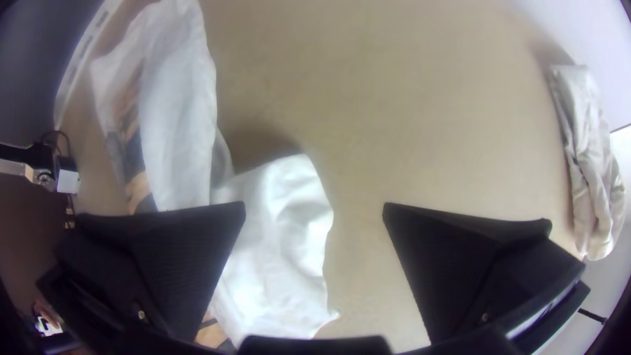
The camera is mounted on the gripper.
- what is distance of the surface at (x=413, y=235) to the camera
- Approximately 7.9 cm.
- how much further is the surface at (x=334, y=36) than the surface at (x=473, y=165) from the cam
- About 4.2 cm.
- Is the surface at (x=180, y=99) further back in the scene than the surface at (x=235, y=75)? True or false?
- false
- what depth is the surface at (x=370, y=63) at
- Depth: 21.4 cm.
